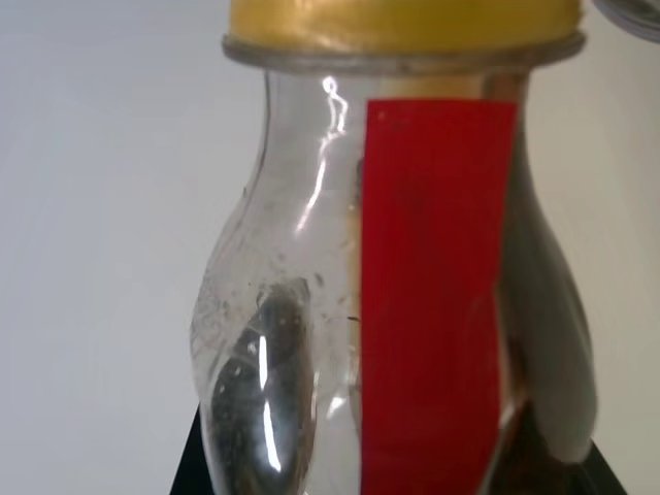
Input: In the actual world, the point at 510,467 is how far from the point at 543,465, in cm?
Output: 0.4
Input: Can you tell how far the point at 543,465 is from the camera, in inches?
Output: 1.9
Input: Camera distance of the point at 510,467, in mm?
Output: 49
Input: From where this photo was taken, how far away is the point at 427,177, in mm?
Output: 181
